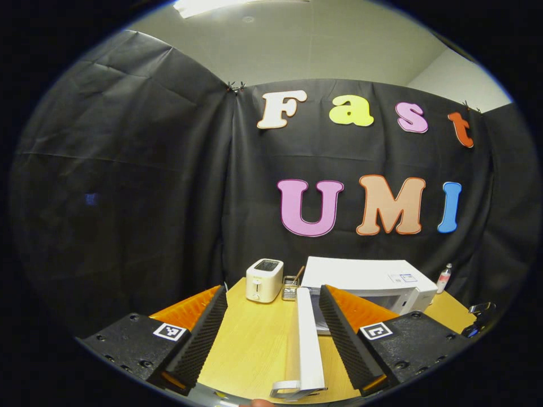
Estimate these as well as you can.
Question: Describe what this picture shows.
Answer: A two-fingered gripper with orange and black parts reaches over a wooden table holding a white toaster, a white microwave with its door open and a few small items, in front of a black curtain with colorful letters on it.

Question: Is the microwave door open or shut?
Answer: The microwave door is open.

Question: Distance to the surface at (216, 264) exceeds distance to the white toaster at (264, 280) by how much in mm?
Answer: About 293mm.

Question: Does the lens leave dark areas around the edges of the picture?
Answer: Yes, the corners are black because the wide, fisheye-style view is rounded.

